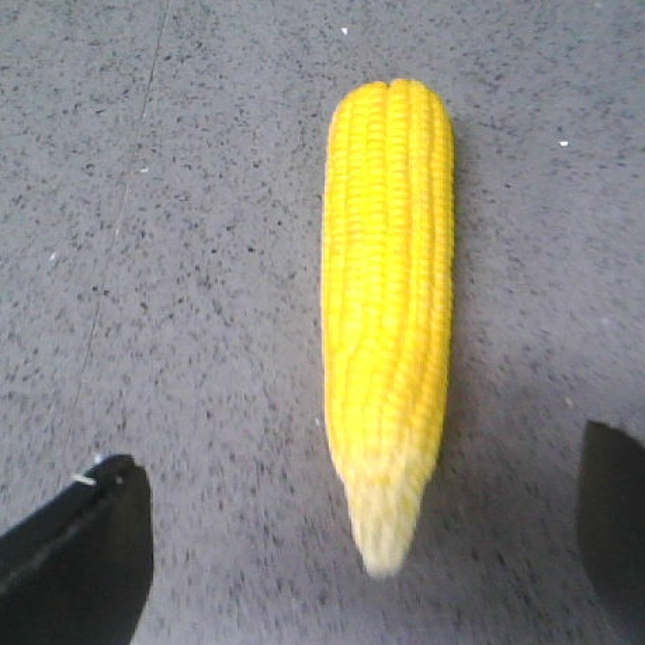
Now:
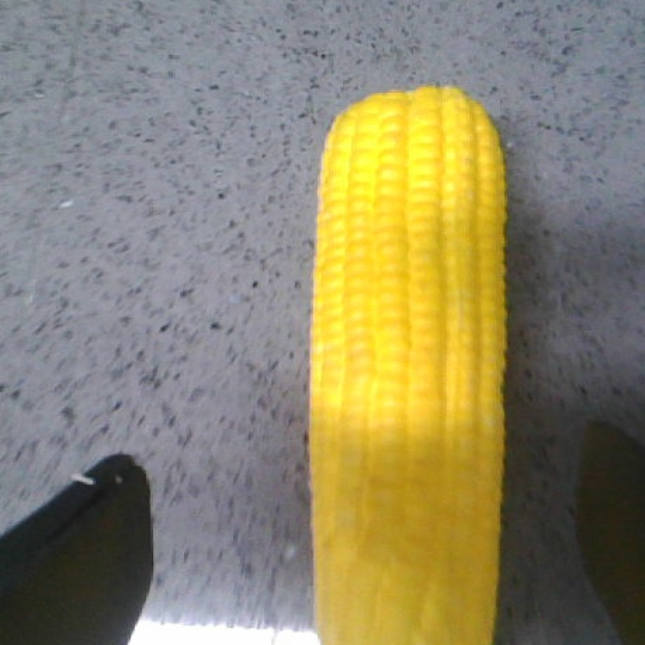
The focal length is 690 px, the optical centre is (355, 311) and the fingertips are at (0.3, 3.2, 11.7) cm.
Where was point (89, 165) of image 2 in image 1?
[161, 144]
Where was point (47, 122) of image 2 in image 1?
[132, 116]
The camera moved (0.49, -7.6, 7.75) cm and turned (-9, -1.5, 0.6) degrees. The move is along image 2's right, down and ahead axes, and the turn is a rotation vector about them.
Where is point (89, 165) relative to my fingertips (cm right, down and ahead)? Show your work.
Same point in image 1: (161, 144)
Lens distortion: small
Without the rotation = (161, 144) rotated by (9, 1.5, -0.6) degrees = (168, 28)
Disparity in y = 28 − 165 = -137 px
Pixels from centre = 28 − 311 = -283 px
Depth = (focal length × move down − pixels from centre × move ahead) ÷ disparity = (690 × (-7.6) − (-283) × 7.75) ÷ (-137) = (-5244 − (-2193.25)) ÷ (-137) = -3050.75 ÷ (-137) = 22.3 cm
Right of the camera = (x − centre x) × depth ÷ focal length = (89 − 355) × 22.3 ÷ 690 = -8.6 cm
Down from the camera = (y − centre y) × depth ÷ focal length = (165 − 311) × 22.3 ÷ 690 = -4.7 cm
Offset = (right, down, depth) − fingertips = (-8.6, -4.7, 22.3) − (0.3, 3.2, 11.7) = (-8.9, -7.9, 10.6) cm
If I closed now, would that point be between the fingertips? no
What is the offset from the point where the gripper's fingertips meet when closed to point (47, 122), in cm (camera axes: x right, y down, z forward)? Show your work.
Same point in image 1: (132, 116)
Lens distortion: small
Without the rotation = (132, 116) rotated by (9, 1.5, -0.6) degrees = (137, -3)
Disparity in y = -3 − 122 = -125 px
Pixels from centre = -3 − 311 = -314 px
Depth = (focal length × move down − pixels from centre × move ahead) ÷ disparity = (690 × (-7.6) − (-314) × 7.75) ÷ (-125) = (-5244 − (-2433.5)) ÷ (-125) = -2810.5 ÷ (-125) = 22.5 cm
Right of the camera ≈ -9.9 cm
Down from the camera ≈ -6.1 cm
Offset = (right, down, depth) − fingertips = (-9.9, -6.1, 22.5) − (0.3, 3.2, 11.7) = (-10.2, -9.3, 10.8) cm
If I closed now, would that point be between the fingertips? no
